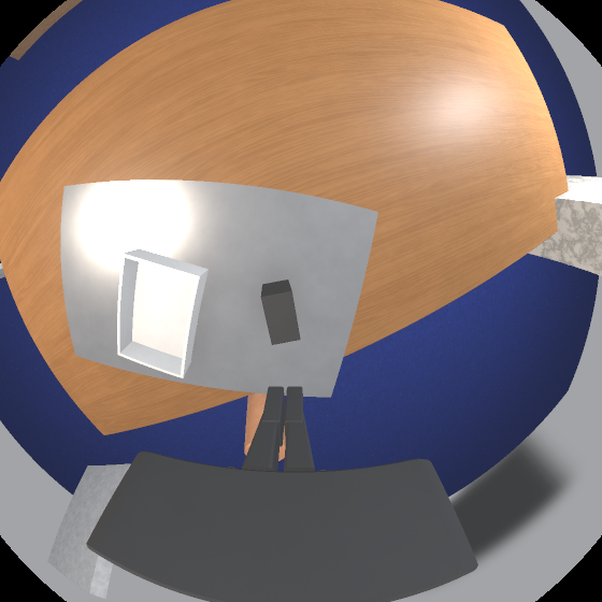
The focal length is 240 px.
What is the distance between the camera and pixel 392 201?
30.9cm

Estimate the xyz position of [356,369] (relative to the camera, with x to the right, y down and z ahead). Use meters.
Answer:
(0.280, 0.345, 1.144)

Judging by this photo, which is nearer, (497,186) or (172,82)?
(172,82)

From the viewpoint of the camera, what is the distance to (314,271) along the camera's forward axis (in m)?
0.328

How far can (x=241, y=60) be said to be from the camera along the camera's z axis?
0.210 metres

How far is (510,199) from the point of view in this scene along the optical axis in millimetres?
327

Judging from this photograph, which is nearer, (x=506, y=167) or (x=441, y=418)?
(x=506, y=167)

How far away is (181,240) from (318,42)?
1.243ft

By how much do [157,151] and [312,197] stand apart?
23.3 cm

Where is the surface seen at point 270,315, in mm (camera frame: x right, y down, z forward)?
(-36, 17, 276)

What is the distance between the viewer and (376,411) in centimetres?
127.6

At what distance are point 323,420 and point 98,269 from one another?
1291mm

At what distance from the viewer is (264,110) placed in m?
0.246

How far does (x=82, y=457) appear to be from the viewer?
121.7 cm

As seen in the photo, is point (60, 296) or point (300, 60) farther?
point (60, 296)

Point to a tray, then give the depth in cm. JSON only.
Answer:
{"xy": [158, 310], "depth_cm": 31.2}

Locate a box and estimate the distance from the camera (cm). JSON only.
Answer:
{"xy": [280, 312], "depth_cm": 27.7}

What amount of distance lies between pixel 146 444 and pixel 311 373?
1598 millimetres

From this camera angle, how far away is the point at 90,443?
1155mm
